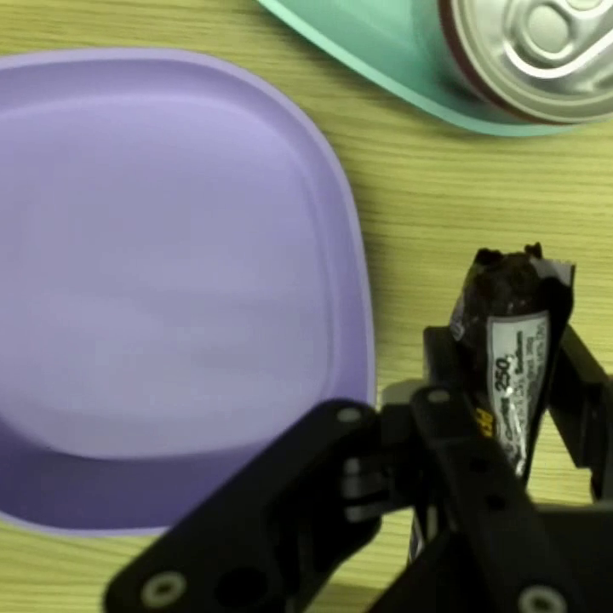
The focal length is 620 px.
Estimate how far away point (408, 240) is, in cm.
24.7
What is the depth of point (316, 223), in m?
0.243
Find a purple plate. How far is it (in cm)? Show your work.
Pixel: (103, 275)
Edges: (76, 51), (133, 531)
Apparent span = sqrt((133 - 76)^2 + (531 - 51)^2) = 483 px
Actual span: about 17.7 cm
Distance from the camera = focal length * actual span / apparent span = 620 * 17.7 / 483 = 22.7 cm
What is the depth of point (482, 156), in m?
0.237
